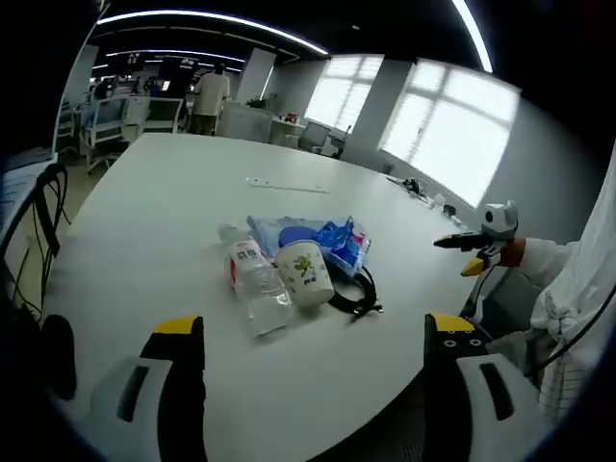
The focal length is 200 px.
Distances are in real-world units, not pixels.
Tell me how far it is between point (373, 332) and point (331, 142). 329.3 cm.
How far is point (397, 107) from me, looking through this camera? 250.8 cm.
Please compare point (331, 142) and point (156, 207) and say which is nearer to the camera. Point (156, 207).
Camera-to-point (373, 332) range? 27.2 cm.
